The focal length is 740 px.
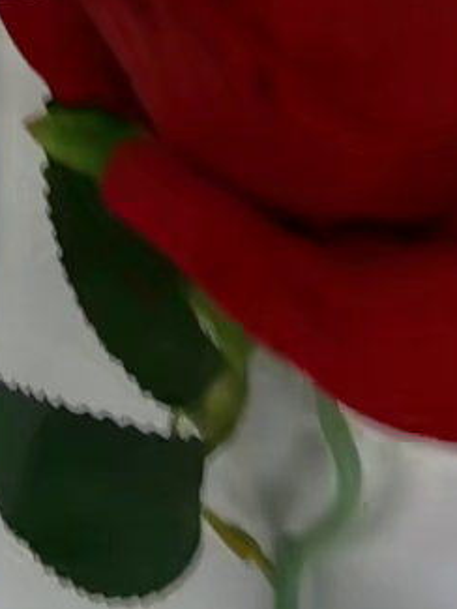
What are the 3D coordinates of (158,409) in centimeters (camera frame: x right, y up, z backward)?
(-1.5, -2.2, -16.1)

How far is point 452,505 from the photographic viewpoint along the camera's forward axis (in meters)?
0.140

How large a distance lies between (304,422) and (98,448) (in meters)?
0.045

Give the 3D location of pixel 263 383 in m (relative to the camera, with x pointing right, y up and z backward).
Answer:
(0.007, -0.015, -0.148)

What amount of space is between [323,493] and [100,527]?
0.048 metres

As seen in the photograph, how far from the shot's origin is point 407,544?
0.484 feet

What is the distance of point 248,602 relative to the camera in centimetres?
17.0

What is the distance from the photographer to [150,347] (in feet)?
0.415

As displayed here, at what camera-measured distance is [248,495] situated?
0.159 metres

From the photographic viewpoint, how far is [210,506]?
165mm

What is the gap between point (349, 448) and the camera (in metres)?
0.141

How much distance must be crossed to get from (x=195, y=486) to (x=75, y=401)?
0.169 ft

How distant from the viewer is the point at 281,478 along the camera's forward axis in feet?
0.505
